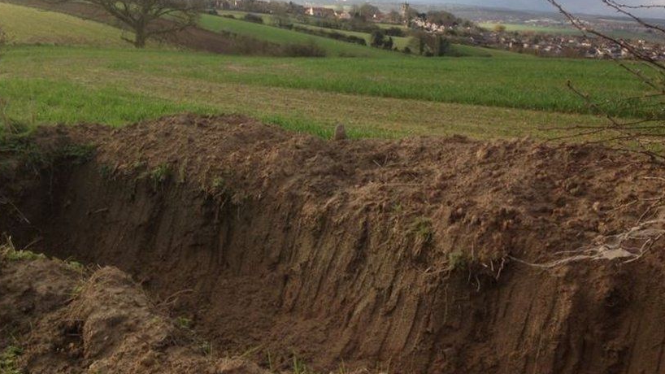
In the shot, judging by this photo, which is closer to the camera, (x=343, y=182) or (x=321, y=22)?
(x=343, y=182)

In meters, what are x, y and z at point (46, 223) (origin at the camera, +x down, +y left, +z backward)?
(0.44, 3.36, -8.26)

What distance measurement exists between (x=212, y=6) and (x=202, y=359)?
2375 inches

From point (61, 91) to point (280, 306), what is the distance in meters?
10.8

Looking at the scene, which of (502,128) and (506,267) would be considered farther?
(502,128)

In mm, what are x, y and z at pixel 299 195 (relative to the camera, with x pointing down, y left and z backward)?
(78, 304, -6561)

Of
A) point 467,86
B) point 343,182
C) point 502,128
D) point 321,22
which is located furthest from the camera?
point 321,22

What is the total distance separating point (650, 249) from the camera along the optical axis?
4884mm

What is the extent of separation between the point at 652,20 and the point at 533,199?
5.35 feet

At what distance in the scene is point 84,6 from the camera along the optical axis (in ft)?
172

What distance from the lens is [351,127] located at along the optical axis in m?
14.6

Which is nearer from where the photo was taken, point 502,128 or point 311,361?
point 311,361

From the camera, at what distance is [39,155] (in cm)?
840

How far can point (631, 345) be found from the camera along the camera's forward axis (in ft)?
15.7

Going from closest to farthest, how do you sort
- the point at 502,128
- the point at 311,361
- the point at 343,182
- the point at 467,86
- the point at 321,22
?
the point at 311,361
the point at 343,182
the point at 502,128
the point at 467,86
the point at 321,22

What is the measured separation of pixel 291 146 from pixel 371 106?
1252 cm

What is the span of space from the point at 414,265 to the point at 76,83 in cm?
1626

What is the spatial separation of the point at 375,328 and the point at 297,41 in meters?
42.5

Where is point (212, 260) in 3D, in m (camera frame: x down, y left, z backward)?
(0.73, 1.18, -6.99)

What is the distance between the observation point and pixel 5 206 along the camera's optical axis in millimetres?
8015

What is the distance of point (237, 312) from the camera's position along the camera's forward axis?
6.27 m

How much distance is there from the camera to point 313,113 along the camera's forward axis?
1718cm

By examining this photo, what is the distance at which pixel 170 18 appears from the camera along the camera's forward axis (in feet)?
146
